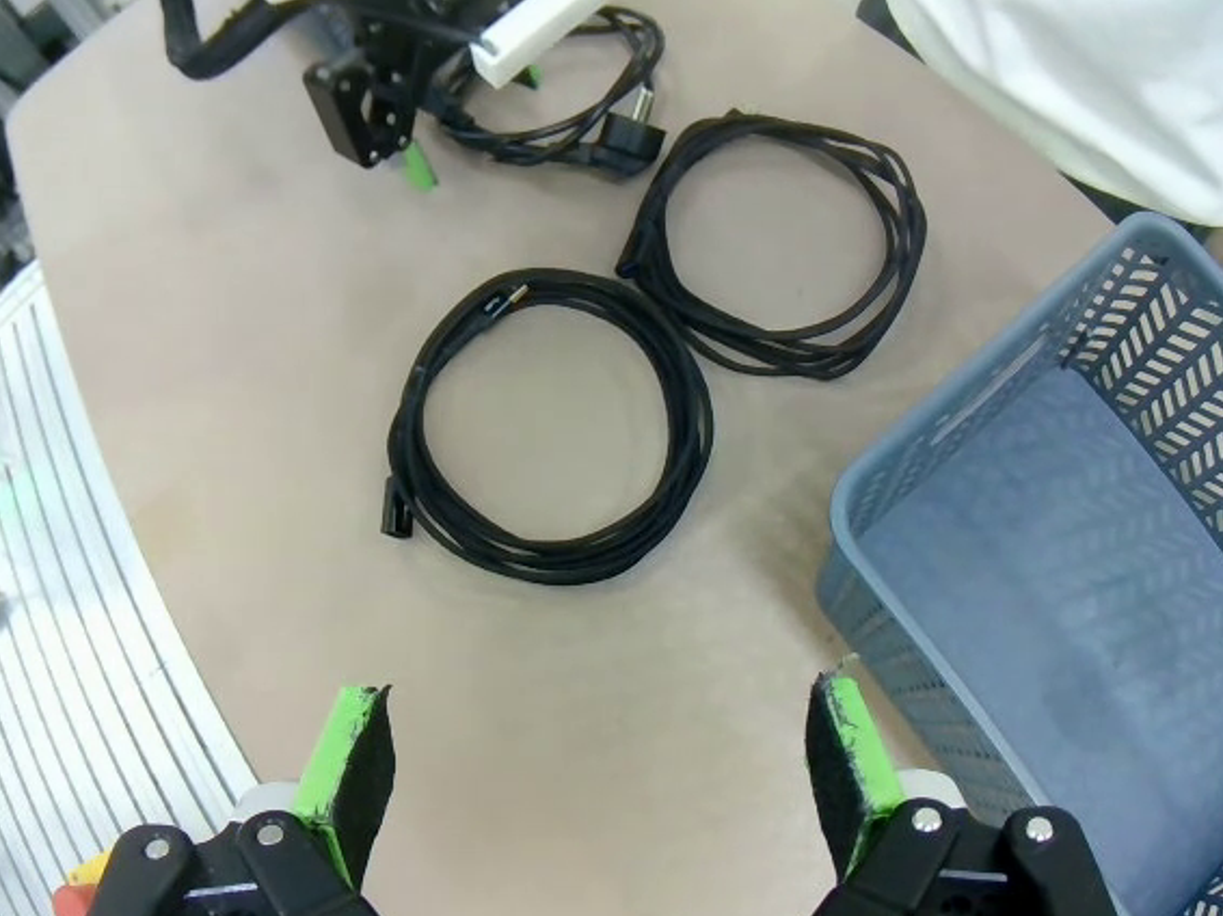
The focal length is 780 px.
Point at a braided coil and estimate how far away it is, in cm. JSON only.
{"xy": [556, 428], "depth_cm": 40.5}
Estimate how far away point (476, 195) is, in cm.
46.1
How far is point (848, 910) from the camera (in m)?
0.076
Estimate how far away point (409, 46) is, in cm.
32.1
